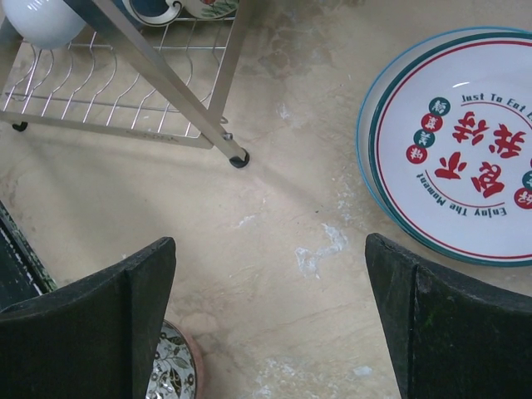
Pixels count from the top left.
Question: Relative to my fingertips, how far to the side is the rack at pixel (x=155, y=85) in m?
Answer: 0.081 meters left

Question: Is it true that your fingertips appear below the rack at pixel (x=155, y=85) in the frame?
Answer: yes

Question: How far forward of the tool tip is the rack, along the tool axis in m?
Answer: 0.129 meters

